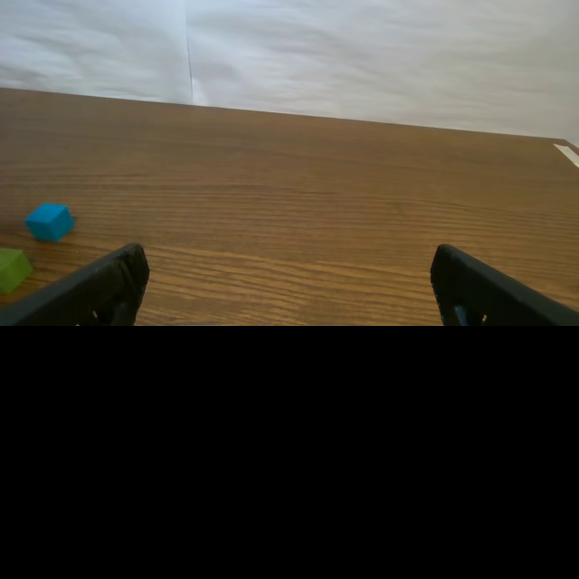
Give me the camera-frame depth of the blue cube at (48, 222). 0.295 m.
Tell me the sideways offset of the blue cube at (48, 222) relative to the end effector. Left: 0.244 m.
